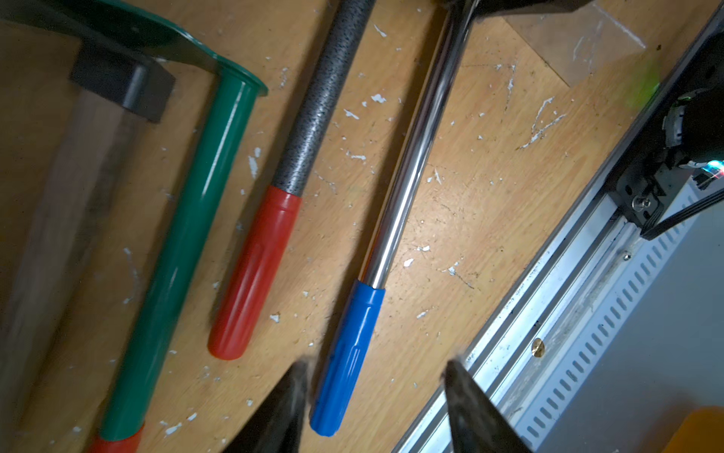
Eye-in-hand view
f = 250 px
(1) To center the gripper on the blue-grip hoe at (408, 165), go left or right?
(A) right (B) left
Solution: A
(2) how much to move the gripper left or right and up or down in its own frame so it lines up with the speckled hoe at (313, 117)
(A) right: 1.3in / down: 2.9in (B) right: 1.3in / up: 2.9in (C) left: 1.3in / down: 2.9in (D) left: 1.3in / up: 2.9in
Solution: D
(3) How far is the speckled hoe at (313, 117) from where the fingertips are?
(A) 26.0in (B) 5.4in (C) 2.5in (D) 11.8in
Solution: B
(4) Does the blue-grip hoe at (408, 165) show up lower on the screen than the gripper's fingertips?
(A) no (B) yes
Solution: A
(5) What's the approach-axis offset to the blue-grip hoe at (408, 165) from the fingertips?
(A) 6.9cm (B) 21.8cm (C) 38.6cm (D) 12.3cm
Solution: D
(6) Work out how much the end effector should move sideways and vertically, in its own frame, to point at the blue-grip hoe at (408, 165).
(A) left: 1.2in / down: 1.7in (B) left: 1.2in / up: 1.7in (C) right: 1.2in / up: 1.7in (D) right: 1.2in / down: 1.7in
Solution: C
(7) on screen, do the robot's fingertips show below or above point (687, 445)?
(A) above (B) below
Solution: A
